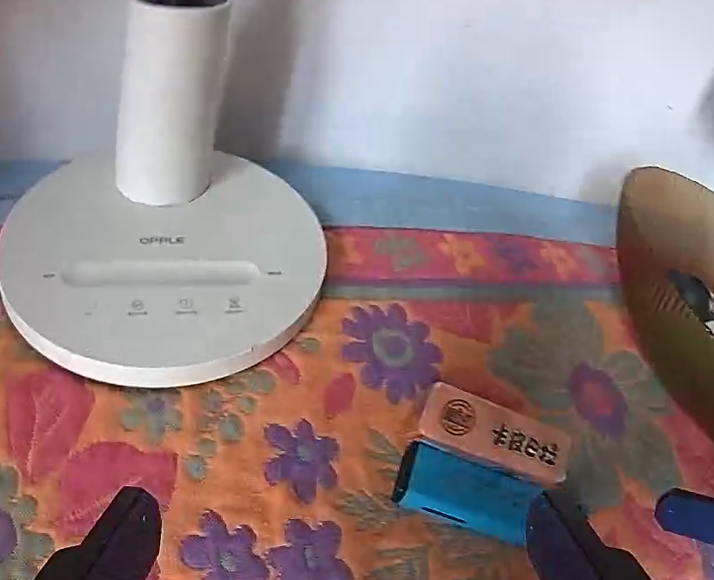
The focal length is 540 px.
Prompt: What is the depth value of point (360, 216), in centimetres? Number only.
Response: 30.3

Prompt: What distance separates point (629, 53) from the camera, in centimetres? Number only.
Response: 34.8

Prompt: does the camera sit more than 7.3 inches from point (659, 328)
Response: Yep.

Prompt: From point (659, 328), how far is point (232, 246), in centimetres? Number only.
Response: 21.3

